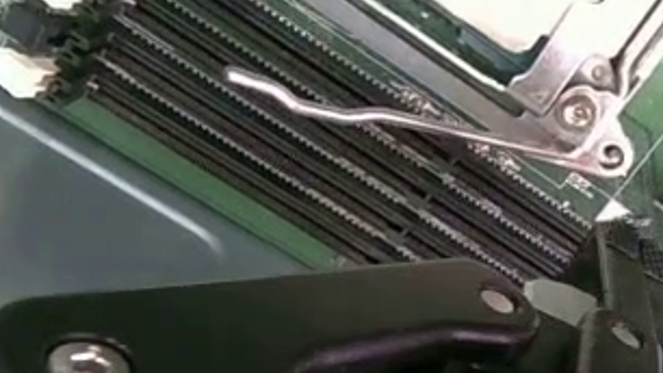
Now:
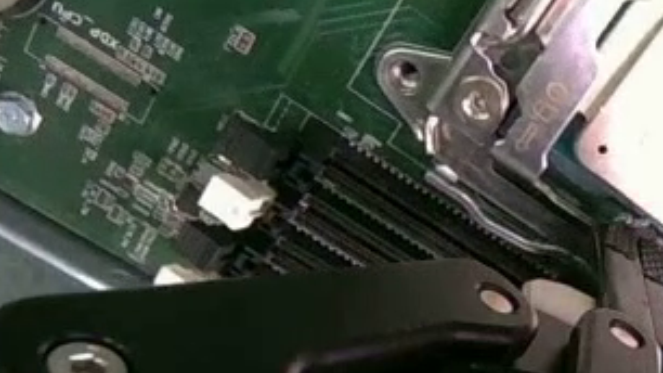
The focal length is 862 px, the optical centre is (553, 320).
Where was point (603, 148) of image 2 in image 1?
out of view
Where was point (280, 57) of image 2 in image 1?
out of view
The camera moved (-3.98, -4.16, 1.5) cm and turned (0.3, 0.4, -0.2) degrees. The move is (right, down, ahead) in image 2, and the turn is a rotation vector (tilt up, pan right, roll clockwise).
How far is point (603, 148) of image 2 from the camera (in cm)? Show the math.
In image 1: out of view, so can't triangulate
Depth by eye: about 14.3 cm
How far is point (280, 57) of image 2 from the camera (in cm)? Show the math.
In image 1: out of view, so can't triangulate
Depth by eye: about 14.4 cm
